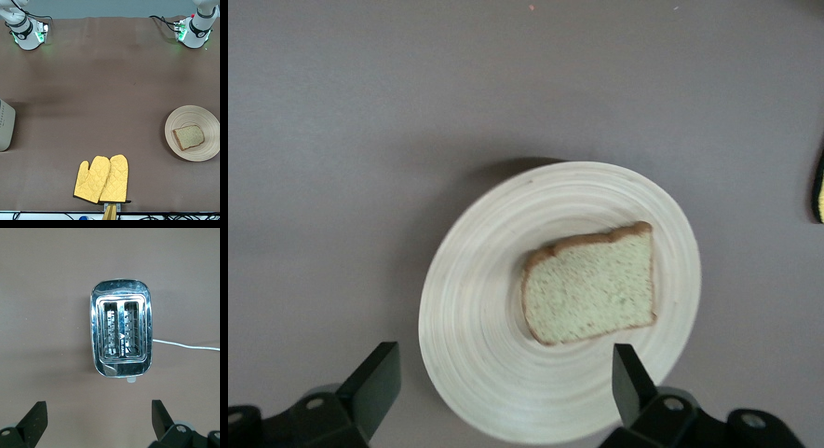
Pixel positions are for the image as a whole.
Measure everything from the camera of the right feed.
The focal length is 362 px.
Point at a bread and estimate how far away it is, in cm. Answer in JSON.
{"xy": [590, 285], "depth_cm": 36.9}
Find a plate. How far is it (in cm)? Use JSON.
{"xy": [480, 336], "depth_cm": 36.2}
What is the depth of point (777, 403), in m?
0.559
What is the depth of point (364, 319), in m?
0.345
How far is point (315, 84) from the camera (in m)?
0.291
